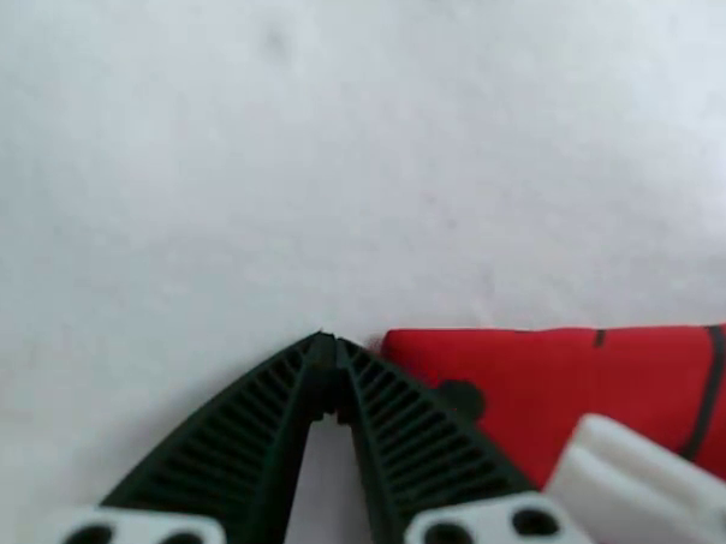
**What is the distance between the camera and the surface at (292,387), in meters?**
About 0.110 m.

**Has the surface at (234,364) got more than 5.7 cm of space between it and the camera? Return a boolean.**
True

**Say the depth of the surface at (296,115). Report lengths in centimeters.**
About 13.5 cm.

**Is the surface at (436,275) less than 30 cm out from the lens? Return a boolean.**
True

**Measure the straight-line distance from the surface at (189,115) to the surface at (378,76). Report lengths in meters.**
About 0.048 m.

